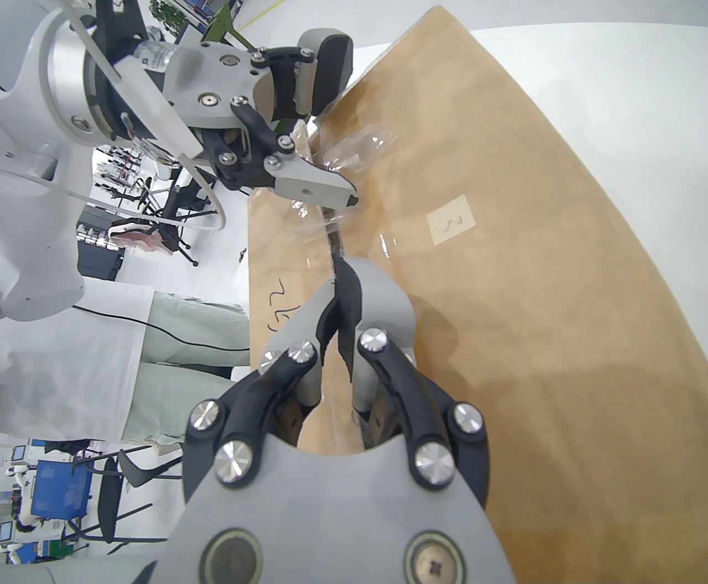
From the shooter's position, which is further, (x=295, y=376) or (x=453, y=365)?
(x=453, y=365)

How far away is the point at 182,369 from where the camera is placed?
0.697 meters

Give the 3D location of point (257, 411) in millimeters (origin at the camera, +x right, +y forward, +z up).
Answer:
(-22, 67, -33)

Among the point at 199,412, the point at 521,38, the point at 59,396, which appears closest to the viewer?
the point at 199,412

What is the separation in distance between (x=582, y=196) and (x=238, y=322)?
824mm

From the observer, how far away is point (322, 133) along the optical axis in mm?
212

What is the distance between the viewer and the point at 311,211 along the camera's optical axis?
200mm

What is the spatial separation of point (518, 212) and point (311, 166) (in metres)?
0.108

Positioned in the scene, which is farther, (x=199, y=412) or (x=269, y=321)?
(x=269, y=321)

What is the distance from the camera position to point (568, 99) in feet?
0.789

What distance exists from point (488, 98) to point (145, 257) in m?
4.676

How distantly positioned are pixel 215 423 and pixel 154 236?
304.0 centimetres

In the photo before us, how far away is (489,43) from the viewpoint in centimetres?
31.5

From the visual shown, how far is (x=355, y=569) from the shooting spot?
0.041m

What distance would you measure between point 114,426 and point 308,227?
27.36 inches

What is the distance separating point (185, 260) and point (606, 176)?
3.323 meters

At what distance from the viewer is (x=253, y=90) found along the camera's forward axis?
15.0cm

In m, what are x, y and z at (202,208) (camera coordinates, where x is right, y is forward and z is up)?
(-1.474, 2.766, 0.764)

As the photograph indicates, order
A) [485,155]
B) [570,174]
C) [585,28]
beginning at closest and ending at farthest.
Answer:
[570,174] → [485,155] → [585,28]

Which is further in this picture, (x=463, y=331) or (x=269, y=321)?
(x=269, y=321)

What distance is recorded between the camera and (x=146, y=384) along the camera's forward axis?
23.44 inches

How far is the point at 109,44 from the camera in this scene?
126mm

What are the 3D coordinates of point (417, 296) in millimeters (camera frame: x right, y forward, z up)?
(36, 126, -7)
